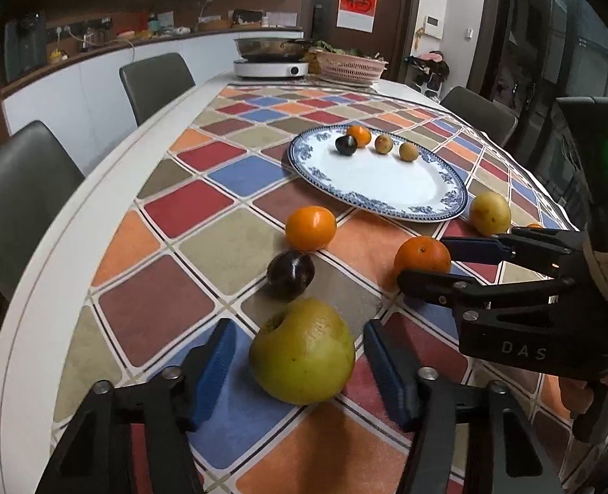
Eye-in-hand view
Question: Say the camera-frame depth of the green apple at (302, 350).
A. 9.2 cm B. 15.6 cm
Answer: A

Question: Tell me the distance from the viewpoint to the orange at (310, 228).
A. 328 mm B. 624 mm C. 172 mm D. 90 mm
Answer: C

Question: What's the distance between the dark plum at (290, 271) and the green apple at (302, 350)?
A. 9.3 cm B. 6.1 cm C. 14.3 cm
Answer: B

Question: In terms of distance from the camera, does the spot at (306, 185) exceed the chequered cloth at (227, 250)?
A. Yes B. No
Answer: A

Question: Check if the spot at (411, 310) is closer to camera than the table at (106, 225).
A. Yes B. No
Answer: A

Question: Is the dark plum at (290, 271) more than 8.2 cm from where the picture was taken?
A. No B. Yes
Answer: B

